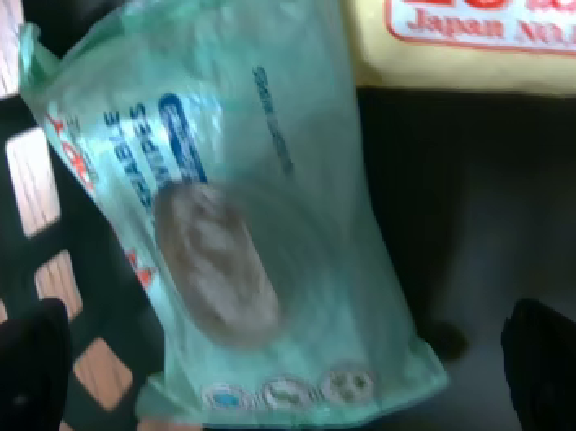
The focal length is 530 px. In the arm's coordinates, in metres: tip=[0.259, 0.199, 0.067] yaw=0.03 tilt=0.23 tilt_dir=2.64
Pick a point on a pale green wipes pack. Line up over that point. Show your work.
Pale green wipes pack: pixel (192, 104)
Where the gripper would land: (293, 278)
Error right in the picture ≈ -0.019 m
Error up in the picture ≈ 0.038 m
Picture right, in the arm's axes = (cos(yaw), sin(yaw)) = (cos(0.03), sin(0.03)) = (1.000, 0.030)
Picture up, in the arm's axes = (-sin(yaw), cos(yaw)) = (-0.030, 1.000)
Move = error right · picture right + error up · picture up = -0.019 · (1.000, 0.030) + 0.038 · (-0.030, 1.000) = (-0.020, 0.037) m
New position = tip + move = (0.259, 0.199) + (-0.020, 0.037) = (0.239, 0.236) m
Length of the move = √((-0.020)² + 0.037²) = 0.042 m
Lined up before moving (within 0.02 m)? 0.042 ≥ 0.02, so no
